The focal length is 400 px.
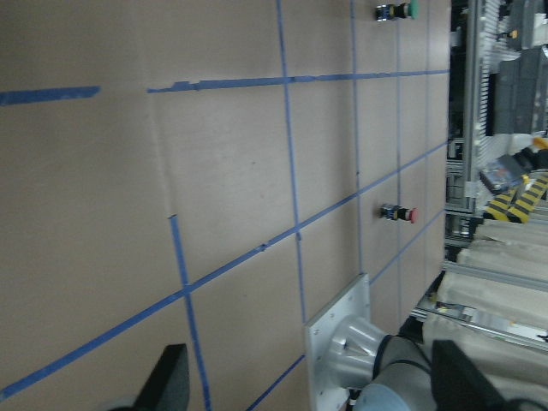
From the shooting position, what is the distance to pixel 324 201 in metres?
0.641

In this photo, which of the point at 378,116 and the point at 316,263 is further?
the point at 378,116

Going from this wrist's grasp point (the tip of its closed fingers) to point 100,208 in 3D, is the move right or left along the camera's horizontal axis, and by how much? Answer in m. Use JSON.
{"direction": "left", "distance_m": 0.176}

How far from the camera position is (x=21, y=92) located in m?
0.309

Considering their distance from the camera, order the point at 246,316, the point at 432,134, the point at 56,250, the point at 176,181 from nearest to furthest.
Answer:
1. the point at 56,250
2. the point at 176,181
3. the point at 246,316
4. the point at 432,134

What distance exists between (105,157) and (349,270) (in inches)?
19.62

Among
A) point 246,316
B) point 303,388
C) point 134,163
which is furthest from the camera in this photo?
point 303,388

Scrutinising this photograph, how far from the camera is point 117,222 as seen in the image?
1.256 feet

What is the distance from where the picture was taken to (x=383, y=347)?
25.57 inches

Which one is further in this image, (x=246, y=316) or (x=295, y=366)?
(x=295, y=366)

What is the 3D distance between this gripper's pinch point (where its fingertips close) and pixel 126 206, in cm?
28.3

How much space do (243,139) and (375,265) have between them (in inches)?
17.81

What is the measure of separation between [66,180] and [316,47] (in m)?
0.391

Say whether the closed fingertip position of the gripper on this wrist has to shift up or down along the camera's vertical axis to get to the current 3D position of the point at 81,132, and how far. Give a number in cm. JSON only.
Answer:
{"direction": "up", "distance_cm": 12.3}

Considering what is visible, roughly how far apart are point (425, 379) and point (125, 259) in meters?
0.439

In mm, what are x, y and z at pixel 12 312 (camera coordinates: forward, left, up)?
(325, 217, -86)

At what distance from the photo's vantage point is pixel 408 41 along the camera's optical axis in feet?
2.569

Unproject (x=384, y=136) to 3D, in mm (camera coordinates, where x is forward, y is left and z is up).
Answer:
(764, -209, 136)

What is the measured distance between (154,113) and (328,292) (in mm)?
435

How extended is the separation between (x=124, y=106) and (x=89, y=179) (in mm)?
75

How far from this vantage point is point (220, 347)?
1.672 feet

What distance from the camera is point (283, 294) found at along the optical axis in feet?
1.950

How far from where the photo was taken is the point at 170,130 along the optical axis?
0.412 metres

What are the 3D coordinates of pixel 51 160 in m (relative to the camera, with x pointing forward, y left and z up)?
(0.332, 0.188, 0.039)

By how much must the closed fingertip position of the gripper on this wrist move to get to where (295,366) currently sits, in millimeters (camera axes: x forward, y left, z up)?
(487, -19, -203)

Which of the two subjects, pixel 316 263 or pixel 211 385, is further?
pixel 316 263

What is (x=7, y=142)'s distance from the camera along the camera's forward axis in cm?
30.6
